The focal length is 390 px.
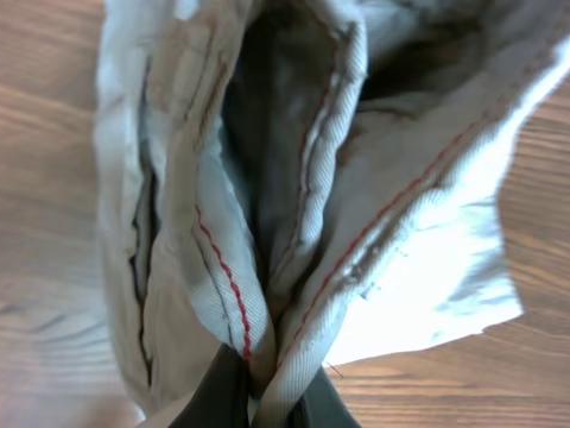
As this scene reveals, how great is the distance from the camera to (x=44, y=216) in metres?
0.277

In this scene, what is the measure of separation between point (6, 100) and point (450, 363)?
43.8 centimetres

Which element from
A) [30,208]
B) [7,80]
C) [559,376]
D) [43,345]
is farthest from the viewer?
[559,376]

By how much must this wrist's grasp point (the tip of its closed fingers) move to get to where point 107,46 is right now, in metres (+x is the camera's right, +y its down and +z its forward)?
(-0.113, -0.145, 0.156)

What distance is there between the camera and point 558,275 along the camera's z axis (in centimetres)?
37.8

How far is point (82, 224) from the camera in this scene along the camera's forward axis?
0.929 feet

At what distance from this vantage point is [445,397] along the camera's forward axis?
396 millimetres

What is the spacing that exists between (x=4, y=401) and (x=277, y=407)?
1.167 ft

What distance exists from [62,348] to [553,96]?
0.456 meters

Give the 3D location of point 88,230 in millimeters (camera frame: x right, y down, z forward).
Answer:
(-149, 12, 285)

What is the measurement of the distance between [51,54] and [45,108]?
0.120 ft

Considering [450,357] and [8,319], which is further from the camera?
[450,357]

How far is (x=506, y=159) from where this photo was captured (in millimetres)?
334

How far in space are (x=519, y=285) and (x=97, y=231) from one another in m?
0.379

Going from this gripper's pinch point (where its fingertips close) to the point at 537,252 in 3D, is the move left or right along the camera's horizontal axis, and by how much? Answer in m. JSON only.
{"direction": "right", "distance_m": 0.240}

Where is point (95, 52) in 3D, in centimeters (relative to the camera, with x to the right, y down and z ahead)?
(-12.8, -10.9, 25.5)

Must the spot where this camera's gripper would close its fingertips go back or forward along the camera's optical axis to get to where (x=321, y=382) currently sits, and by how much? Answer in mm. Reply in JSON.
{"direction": "back", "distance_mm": 27}

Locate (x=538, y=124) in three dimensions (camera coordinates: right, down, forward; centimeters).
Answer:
(21.3, -7.5, 33.1)

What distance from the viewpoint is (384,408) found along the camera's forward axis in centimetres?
38.5

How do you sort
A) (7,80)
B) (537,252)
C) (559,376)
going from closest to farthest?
(7,80) < (537,252) < (559,376)

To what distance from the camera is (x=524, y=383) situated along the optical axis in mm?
409

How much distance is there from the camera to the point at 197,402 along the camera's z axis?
6.0cm

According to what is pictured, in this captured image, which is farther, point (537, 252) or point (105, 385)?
point (537, 252)

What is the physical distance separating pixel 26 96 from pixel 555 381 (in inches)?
21.76

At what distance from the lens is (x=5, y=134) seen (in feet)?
0.844

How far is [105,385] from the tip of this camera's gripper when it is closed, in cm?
29.5
